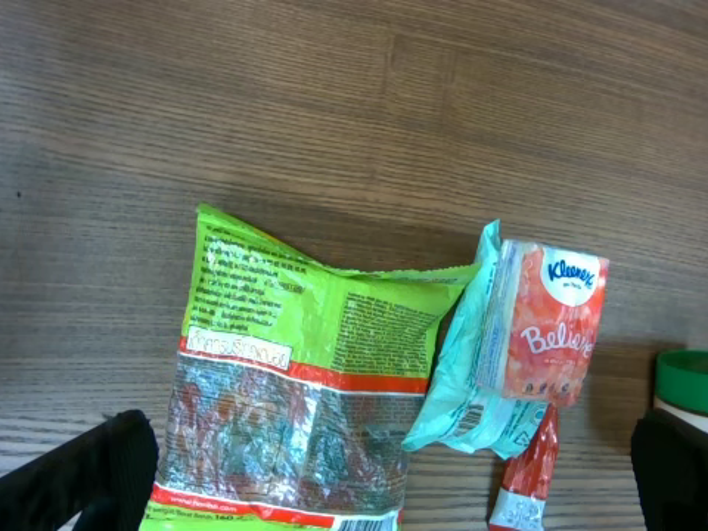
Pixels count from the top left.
Camera-wise, the surface at (334, 378) or the surface at (528, 70), which is closer? the surface at (334, 378)
the camera and the surface at (614, 210) less than 70 centimetres apart? True or false? true
Say which is more distant from the camera: the surface at (155, 50) or the surface at (505, 469). the surface at (505, 469)
